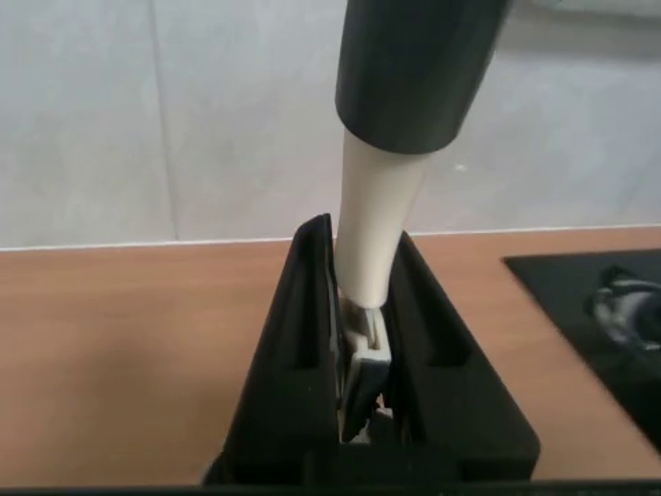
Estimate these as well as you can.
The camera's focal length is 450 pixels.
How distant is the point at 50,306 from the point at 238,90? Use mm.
It comes to 357mm.
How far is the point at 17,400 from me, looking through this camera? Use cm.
Somewhere near 42.3cm.
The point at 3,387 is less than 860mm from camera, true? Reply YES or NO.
YES.
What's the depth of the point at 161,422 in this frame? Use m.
Estimated at 0.431m.
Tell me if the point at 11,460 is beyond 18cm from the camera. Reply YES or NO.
YES.
